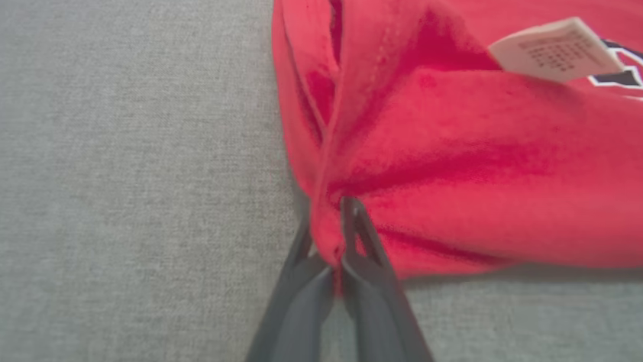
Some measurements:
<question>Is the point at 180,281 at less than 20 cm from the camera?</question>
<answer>yes</answer>
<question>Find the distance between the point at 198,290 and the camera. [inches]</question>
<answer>~4.6 in</answer>
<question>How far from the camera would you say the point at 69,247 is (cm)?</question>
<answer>~12.2 cm</answer>
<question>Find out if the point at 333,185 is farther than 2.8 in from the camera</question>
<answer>yes</answer>
